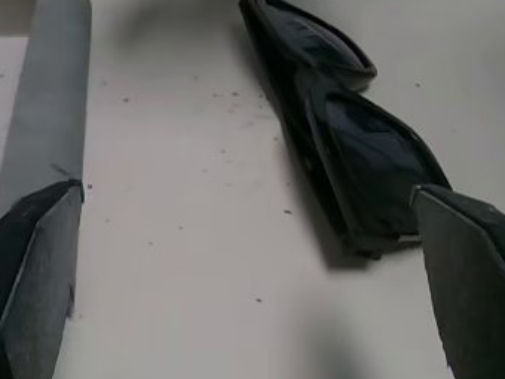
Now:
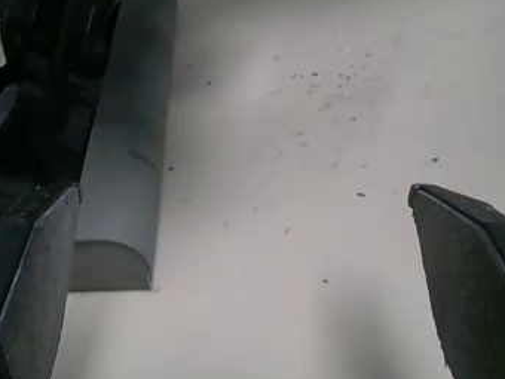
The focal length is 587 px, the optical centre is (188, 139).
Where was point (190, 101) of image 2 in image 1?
[108, 117]
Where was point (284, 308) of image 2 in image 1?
[219, 330]
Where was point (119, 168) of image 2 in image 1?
[40, 182]
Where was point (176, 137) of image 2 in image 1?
[93, 153]
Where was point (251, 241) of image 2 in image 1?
[180, 261]
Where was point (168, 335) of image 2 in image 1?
[95, 364]
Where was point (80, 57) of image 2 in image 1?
moved
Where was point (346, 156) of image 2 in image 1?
[271, 175]
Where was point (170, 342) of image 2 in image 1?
[97, 372]
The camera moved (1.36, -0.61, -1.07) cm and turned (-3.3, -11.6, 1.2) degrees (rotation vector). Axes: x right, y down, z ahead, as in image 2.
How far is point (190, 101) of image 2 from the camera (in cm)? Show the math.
In image 1: (108, 117)
Lens distortion: small
With the camera's turn undone = (108, 117) rotated by (3.3, 11.6, -1.2) degrees = (227, 84)
Shift in x = 227 - 190 = 37 px
Pixels from centre = 227 - 188 = 39 px
Depth = (focal length · move right - pixels from centre · move ahead) / shift = (587 · 1.36 - 39 · (-1.07)) / 37 = (798.32 - (-41.73)) / 37 = 840.05 / 37 = 22.7 cm
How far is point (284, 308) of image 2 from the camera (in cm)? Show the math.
In image 1: (219, 330)
Lens distortion: small
With the camera's turn undone = (219, 330) rotated by (3.3, 11.6, -1.2) degrees = (343, 297)
Shift in x = 343 - 284 = 59 px
Pixels from centre = 343 - 188 = 155 px
Depth = (focal length · move right - pixels from centre · move ahead) / shift = (587 · 1.36 - 155 · (-1.07)) / 59 = (798.32 - (-165.85)) / 59 = 964.17 / 59 = 16.3 cm
